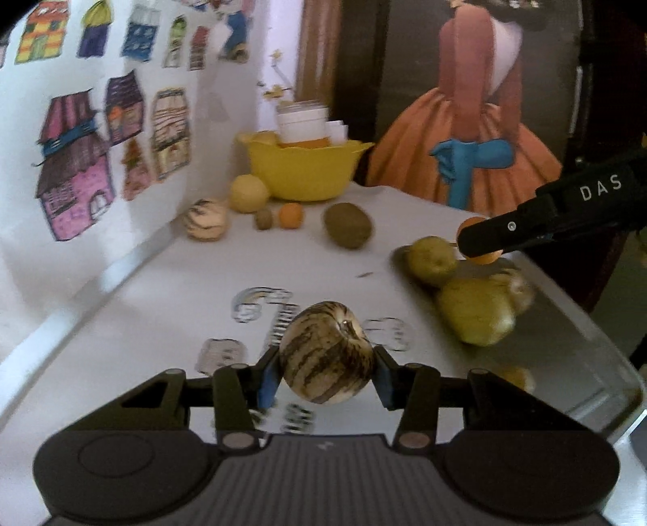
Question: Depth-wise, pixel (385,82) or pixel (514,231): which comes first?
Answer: pixel (514,231)

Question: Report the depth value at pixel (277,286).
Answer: around 278 mm

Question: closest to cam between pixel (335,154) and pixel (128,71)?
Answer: pixel (128,71)

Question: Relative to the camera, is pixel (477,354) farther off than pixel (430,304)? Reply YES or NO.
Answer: NO

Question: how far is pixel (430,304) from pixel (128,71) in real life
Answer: around 357 mm

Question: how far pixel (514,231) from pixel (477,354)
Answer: around 132 mm

